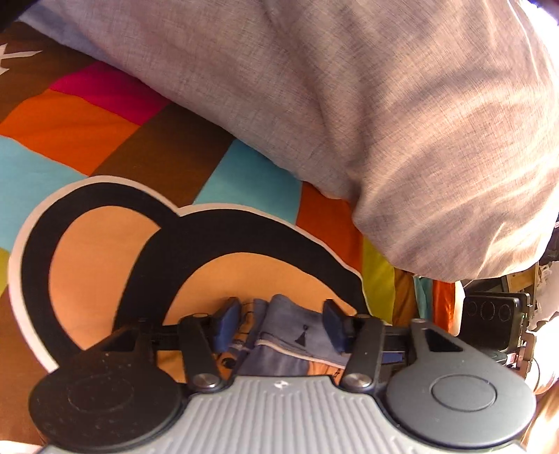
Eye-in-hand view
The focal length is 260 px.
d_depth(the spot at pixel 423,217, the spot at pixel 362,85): 6.7 centimetres
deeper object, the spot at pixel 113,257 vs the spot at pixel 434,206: The spot at pixel 434,206
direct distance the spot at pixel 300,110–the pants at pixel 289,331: 13.0 centimetres
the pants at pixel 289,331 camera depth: 13.4 centimetres
